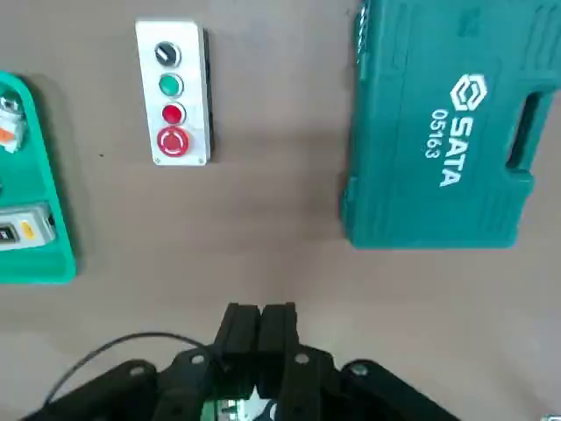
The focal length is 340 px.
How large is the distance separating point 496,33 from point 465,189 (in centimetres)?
19.0

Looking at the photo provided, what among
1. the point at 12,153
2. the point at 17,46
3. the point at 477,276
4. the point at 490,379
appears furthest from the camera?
the point at 490,379

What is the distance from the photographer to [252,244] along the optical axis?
22.77 inches

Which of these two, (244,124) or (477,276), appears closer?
(244,124)

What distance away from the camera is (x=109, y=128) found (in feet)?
1.628

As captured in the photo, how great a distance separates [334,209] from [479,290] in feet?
1.082

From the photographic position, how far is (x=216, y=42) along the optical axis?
0.450m

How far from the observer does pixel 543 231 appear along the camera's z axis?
57.9 centimetres

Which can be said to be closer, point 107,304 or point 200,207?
point 200,207

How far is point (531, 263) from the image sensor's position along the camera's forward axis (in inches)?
23.82

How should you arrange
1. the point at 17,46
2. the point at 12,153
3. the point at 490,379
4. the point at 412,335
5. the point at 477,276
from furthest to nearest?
the point at 490,379, the point at 412,335, the point at 477,276, the point at 12,153, the point at 17,46

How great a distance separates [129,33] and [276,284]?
0.447 meters

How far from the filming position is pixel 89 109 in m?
0.485

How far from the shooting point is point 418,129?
1.414ft

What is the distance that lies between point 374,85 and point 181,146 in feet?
0.818

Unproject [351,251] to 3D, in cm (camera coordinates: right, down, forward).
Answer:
(11.7, 6.4, 58.7)

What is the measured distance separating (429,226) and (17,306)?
735 mm

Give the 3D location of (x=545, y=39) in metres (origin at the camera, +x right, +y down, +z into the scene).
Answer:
(0.307, -0.205, 0.394)

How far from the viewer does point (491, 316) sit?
0.655 meters

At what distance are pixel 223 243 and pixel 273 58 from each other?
0.300m

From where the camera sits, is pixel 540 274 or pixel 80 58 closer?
pixel 80 58

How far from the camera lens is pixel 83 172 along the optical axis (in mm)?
523

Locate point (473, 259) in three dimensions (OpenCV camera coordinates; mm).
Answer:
(339, 80, 599)
